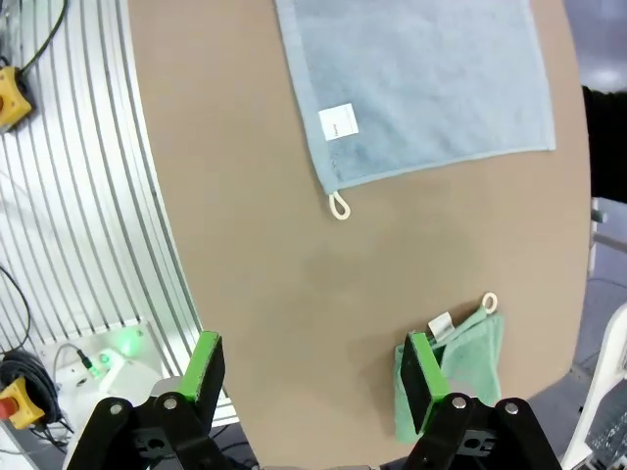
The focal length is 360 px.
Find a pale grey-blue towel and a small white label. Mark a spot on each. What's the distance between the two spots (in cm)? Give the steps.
Pale grey-blue towel: pixel (443, 82), depth ≈ 35.5 cm
Small white label: pixel (338, 119), depth ≈ 34.6 cm
Gap in the image plane ≈ 13.3 cm
Depth gap = 35.5 − 34.6 = 0.9 cm
Total distance = √(gap in the image plane² + depth gap²) = √(13.3² + 0.9²) = 13.3 cm
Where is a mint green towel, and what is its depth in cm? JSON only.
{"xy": [468, 352], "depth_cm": 43.8}
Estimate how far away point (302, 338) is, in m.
0.401
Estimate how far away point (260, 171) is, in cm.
34.6
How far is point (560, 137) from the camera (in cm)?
40.6
